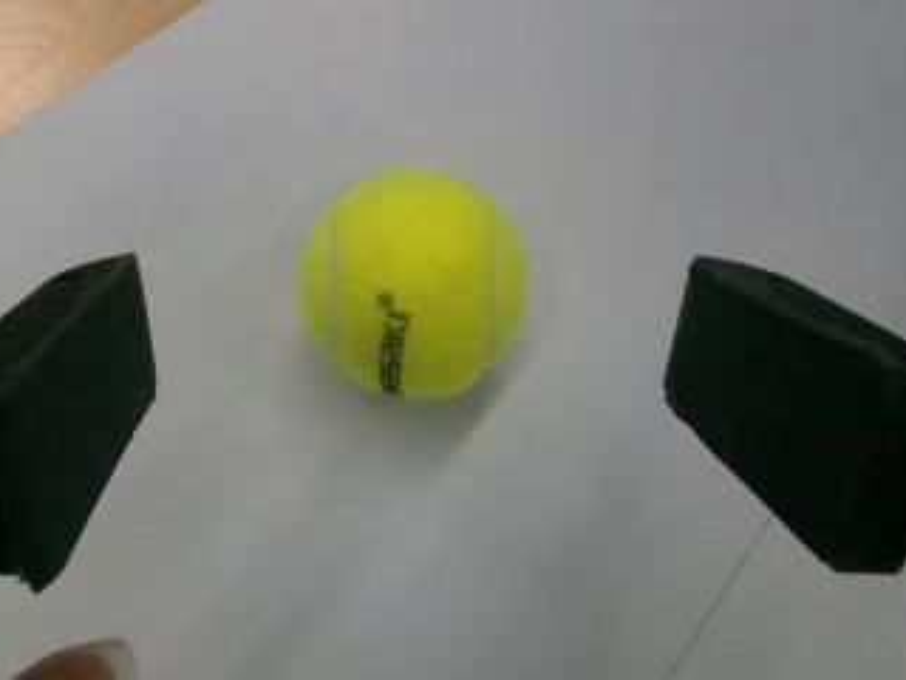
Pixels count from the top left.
width (the yellow felt tennis ball)	2.4 in.
